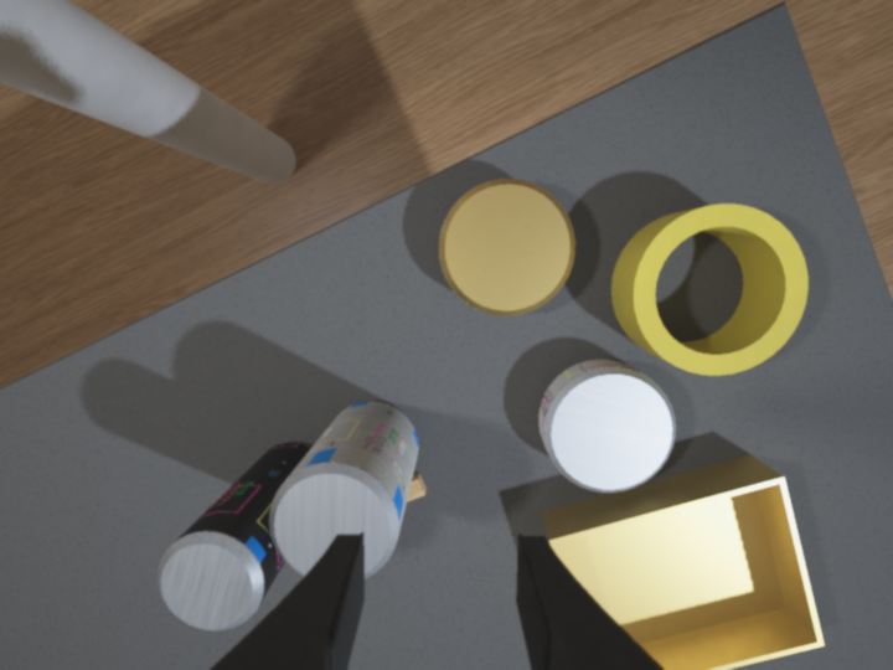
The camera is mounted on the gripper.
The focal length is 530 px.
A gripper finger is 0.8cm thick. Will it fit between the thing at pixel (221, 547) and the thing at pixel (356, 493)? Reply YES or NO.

NO

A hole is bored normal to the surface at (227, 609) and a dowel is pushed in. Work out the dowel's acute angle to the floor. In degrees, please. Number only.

90

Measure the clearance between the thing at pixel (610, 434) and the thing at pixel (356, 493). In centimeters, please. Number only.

8.6

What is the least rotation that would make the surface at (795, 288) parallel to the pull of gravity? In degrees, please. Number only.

90

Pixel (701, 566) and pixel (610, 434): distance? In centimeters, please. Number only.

13.9

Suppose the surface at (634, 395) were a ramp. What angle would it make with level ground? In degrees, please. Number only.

0

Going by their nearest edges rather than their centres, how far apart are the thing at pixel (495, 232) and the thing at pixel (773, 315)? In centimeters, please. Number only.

3.4

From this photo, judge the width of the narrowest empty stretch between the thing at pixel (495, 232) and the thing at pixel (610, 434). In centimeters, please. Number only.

5.1

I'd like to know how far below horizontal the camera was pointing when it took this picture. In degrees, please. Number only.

81

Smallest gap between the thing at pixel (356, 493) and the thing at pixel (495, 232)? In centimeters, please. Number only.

9.1

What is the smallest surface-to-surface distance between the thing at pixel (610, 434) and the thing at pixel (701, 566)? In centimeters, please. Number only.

1.5

